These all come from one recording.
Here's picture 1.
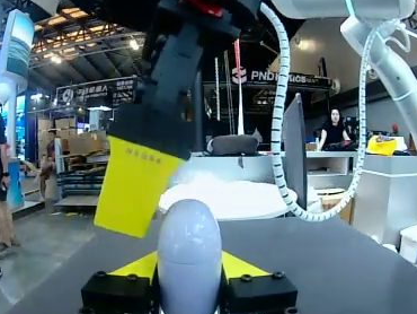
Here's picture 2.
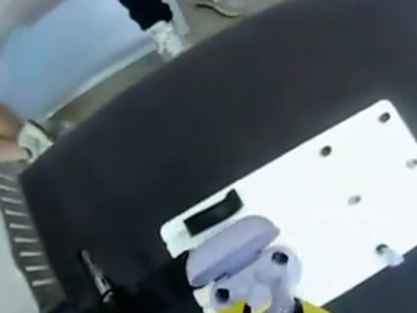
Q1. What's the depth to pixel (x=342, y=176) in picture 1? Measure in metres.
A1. About 2.28 meters.

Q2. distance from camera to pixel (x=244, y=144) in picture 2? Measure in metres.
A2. About 0.33 meters.

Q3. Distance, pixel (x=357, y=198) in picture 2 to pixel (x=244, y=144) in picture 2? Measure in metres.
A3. About 0.13 meters.

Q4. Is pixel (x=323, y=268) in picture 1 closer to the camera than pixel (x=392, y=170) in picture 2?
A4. No.

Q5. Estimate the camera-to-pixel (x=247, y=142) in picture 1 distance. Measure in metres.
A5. About 1.35 meters.

